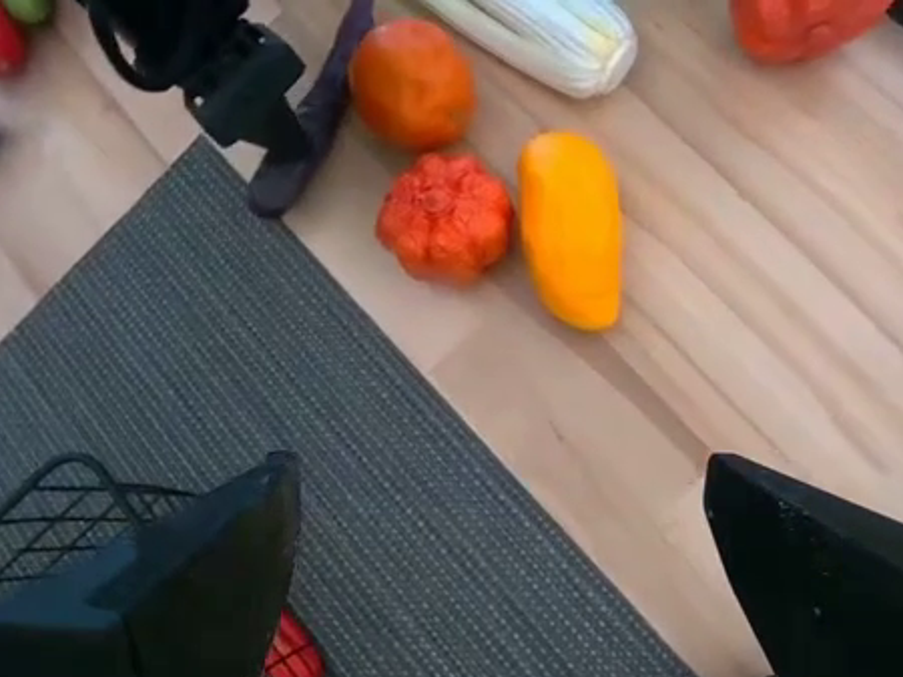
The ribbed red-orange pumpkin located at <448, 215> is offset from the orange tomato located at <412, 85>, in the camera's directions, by 2 centimeters right, 8 centimeters down and 1 centimeter back.
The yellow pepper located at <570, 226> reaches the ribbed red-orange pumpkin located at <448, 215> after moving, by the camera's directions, 7 centimeters left, 1 centimeter up and 1 centimeter forward.
